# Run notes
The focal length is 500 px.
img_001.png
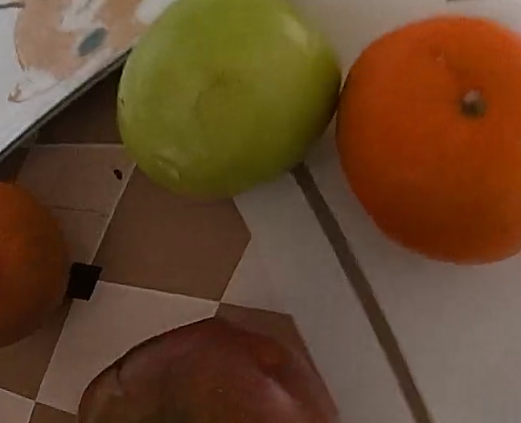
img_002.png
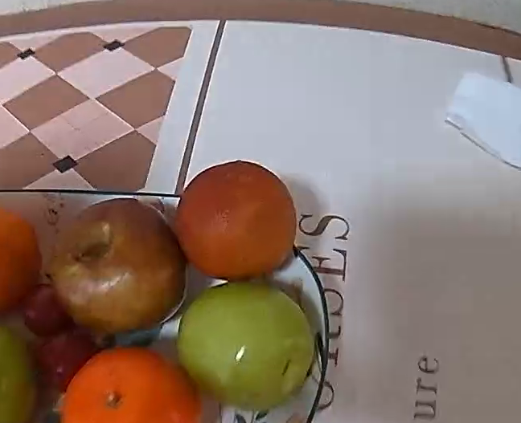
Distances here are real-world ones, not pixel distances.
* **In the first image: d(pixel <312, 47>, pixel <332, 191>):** 47mm
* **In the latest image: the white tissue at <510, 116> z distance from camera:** 309mm
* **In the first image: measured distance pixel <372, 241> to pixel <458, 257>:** 37mm
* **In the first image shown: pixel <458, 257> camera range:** 107mm
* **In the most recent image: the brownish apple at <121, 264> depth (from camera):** 206mm
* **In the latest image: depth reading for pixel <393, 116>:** 322mm
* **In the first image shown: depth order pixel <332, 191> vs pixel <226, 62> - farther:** Pixel <332, 191>
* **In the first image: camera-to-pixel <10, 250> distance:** 128mm
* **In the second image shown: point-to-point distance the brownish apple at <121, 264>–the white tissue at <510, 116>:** 270mm
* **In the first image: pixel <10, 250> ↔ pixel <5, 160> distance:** 70mm
